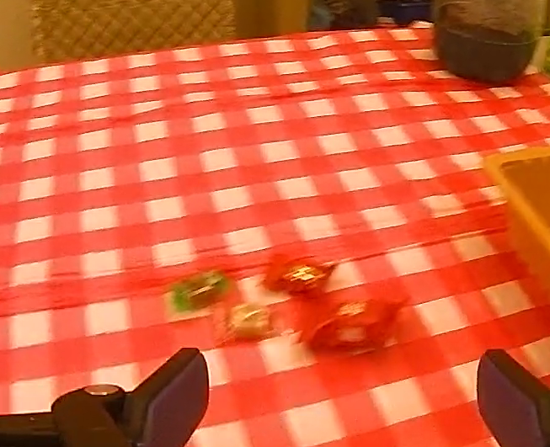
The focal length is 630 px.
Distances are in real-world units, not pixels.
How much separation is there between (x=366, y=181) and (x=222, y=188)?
0.400ft

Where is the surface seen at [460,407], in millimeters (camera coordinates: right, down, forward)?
(111, 113, 360)

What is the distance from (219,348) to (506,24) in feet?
1.518

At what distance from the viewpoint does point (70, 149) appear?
56.1 cm

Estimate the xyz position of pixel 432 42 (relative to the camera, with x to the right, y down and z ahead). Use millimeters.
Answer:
(179, -210, 690)

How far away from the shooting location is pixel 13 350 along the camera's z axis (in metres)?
0.390

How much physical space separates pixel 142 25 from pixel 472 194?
3.055 feet

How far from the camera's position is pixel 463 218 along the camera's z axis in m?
0.491

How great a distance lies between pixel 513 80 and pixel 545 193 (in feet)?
0.874

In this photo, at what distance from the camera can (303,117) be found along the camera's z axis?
23.81 inches

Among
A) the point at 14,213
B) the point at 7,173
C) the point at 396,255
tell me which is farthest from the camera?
the point at 7,173

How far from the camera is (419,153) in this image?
562 mm

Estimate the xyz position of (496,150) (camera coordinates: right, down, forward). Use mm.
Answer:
(210, -70, 571)

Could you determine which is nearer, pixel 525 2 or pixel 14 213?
pixel 14 213

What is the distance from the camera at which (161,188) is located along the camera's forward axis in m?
0.523

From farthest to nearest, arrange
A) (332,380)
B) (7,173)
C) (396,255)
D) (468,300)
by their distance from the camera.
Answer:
(7,173)
(396,255)
(468,300)
(332,380)

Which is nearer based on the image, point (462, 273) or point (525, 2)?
point (462, 273)

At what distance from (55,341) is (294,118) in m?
0.321

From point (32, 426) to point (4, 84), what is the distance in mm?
663

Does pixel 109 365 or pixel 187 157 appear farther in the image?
pixel 187 157

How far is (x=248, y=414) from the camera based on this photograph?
0.359 metres

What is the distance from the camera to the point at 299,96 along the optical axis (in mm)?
629

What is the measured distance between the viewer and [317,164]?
54.8cm
